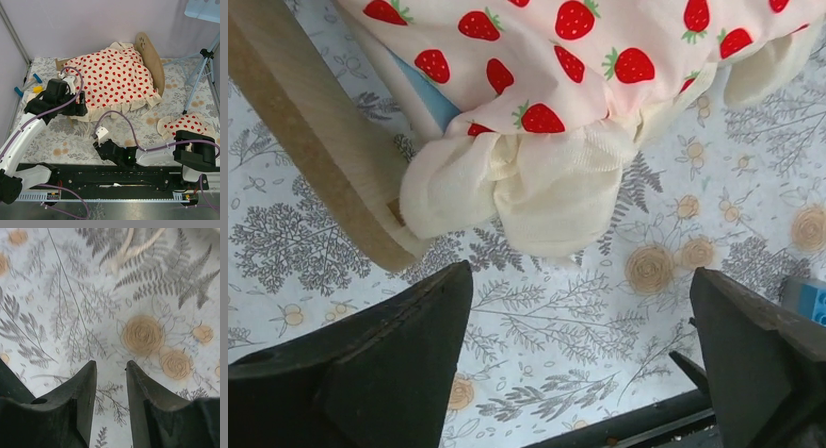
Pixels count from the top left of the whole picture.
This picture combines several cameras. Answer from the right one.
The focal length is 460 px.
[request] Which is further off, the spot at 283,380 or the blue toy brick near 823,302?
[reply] blue toy brick near 823,302
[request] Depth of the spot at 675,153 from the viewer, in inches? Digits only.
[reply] 13.3
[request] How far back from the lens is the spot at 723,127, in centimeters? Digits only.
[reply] 33.7
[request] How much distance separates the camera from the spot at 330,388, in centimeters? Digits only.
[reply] 7.2
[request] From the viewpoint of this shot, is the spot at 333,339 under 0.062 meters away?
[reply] no
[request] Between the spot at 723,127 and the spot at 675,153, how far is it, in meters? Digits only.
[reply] 0.044
